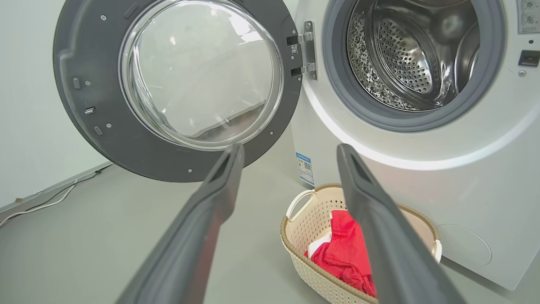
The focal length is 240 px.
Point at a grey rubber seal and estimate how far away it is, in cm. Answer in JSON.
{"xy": [394, 120], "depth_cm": 45.8}
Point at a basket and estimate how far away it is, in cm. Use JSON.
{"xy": [303, 227], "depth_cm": 54.2}
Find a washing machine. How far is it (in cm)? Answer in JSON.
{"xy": [413, 53], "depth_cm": 56.3}
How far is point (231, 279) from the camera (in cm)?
55.3
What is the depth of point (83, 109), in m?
0.327
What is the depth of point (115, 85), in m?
0.336
